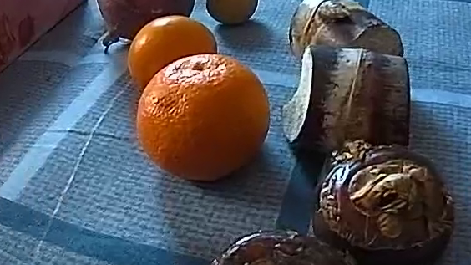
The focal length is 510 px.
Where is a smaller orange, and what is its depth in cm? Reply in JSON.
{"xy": [164, 39], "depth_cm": 20.0}
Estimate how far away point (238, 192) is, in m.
0.174
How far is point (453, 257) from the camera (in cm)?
15.1
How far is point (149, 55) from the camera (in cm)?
20.0
